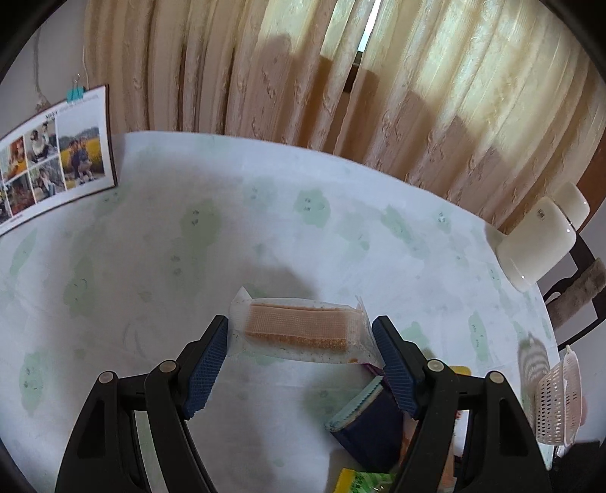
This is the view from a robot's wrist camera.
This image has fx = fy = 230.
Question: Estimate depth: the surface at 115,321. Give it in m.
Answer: It's 0.146m away.

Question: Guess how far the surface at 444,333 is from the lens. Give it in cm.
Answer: It's roughly 21.9cm from the lens.

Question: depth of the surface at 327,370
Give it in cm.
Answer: It's about 17.2cm away.

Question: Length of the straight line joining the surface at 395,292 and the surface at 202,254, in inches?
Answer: Approximately 8.0in.

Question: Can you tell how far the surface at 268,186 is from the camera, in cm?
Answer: The surface at 268,186 sits about 29.0cm away.

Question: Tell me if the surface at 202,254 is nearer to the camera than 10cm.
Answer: No.

